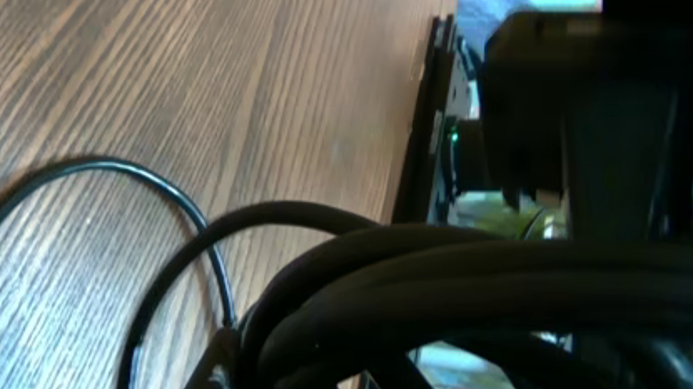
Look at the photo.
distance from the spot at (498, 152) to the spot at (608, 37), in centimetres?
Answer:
about 4.0 cm
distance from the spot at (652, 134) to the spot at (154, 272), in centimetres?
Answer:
about 16.6 cm
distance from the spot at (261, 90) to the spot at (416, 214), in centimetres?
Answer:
about 20.3 cm
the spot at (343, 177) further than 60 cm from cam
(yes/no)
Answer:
no
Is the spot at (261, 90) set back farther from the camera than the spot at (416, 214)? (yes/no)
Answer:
no
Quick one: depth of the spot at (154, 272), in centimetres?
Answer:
about 20.2 cm
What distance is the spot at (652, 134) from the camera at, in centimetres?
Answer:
about 10.7 cm
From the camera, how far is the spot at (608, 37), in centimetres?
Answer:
about 12.1 cm
